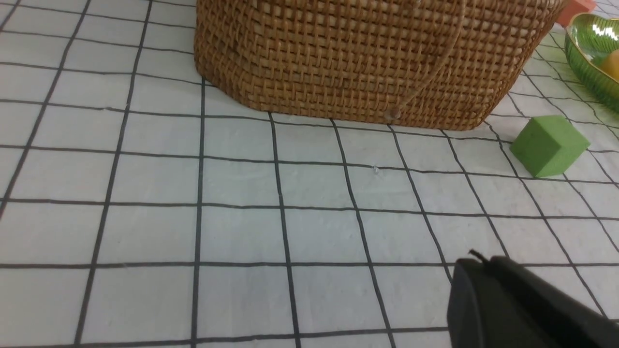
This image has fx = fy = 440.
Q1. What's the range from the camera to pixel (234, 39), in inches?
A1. About 11.1 inches from the camera.

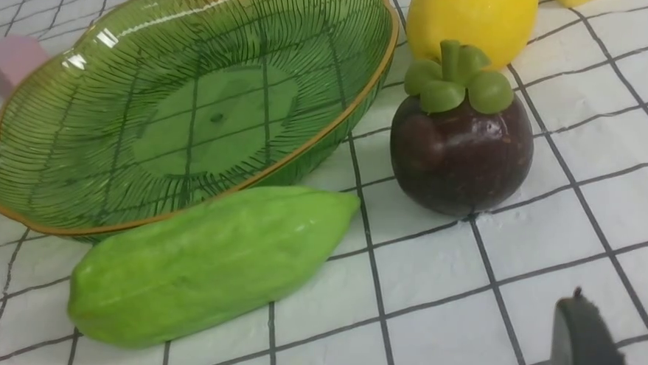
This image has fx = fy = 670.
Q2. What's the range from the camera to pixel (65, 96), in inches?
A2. About 17.9 inches from the camera.

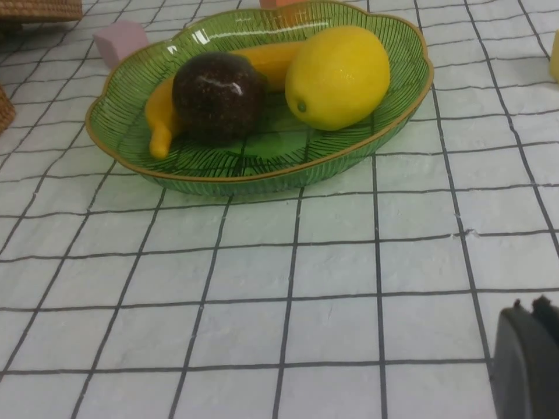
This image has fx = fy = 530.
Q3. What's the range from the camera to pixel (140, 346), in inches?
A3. About 10.8 inches from the camera.

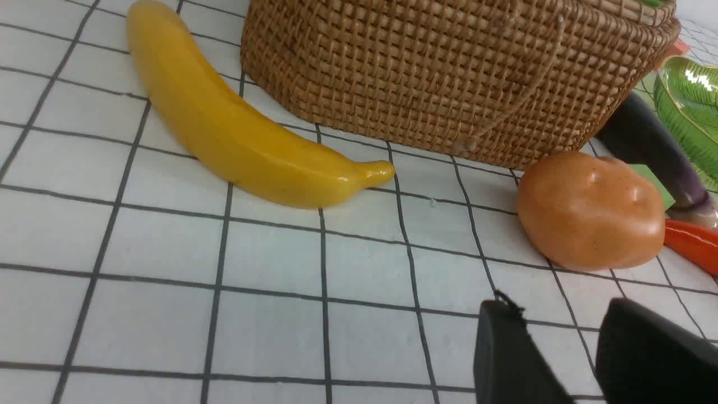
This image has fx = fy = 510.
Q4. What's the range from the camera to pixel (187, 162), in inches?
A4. About 10.1 inches from the camera.

